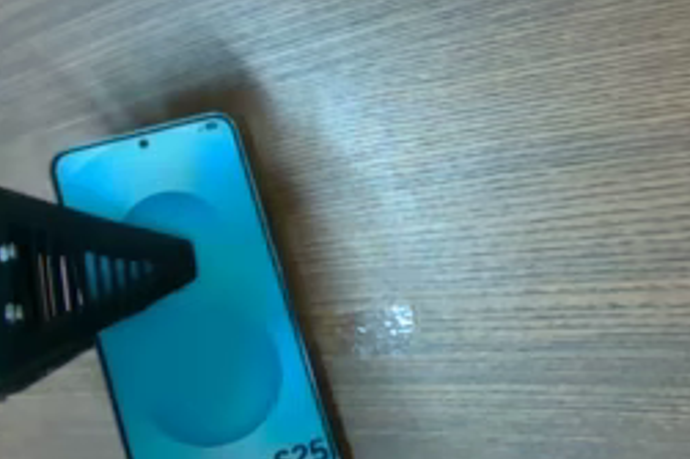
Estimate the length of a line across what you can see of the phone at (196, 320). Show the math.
True size: about 6.8 cm
Opposite edges: (99, 351), (288, 292)
Size in the image = sqrt((288 - 99)^2 + (351 - 292)^2) = 198 px
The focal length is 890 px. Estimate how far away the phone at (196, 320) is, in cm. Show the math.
Depth = focal length * true size / size in the image = 890 * 6.8 / 198 = 30.6 cm
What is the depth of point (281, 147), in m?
0.335
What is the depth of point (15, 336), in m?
0.275
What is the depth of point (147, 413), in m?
0.309
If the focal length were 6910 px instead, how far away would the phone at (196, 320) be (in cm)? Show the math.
Depth = focal length * true size / size in the image = 6910 * 6.8 / 198 = 237.3 cm
